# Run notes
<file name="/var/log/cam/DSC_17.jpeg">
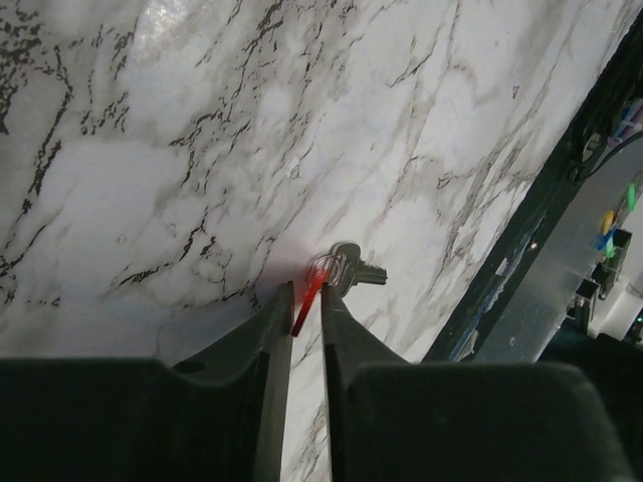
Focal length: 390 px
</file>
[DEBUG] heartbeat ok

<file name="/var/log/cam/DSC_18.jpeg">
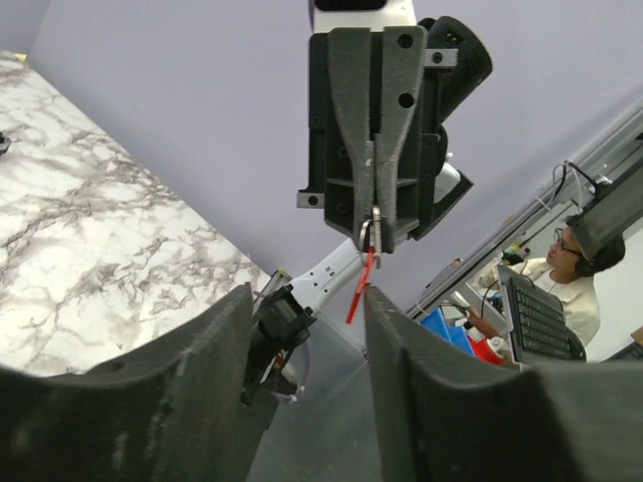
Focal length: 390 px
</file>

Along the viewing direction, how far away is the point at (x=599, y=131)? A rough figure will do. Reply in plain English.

Close to 75 cm.

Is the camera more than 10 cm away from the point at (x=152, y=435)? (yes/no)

no

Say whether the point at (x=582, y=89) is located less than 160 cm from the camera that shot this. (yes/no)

yes

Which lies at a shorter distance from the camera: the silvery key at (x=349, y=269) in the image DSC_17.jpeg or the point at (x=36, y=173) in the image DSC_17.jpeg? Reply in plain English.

the point at (x=36, y=173) in the image DSC_17.jpeg

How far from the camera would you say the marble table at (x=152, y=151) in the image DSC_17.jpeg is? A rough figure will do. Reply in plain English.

10 cm, roughly.

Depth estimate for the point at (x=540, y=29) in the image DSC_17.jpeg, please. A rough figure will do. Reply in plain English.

It's 21 cm away.

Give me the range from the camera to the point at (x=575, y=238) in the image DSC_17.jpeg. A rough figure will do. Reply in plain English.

Looks like 50 cm.

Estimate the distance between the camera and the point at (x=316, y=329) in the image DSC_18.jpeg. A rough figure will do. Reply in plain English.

It's about 89 cm away.

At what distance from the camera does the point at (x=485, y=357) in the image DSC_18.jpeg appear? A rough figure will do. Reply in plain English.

I'd estimate 145 cm.

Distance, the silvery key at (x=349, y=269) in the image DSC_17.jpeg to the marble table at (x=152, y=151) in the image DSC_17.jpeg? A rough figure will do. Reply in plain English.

That's roughly 10 cm.

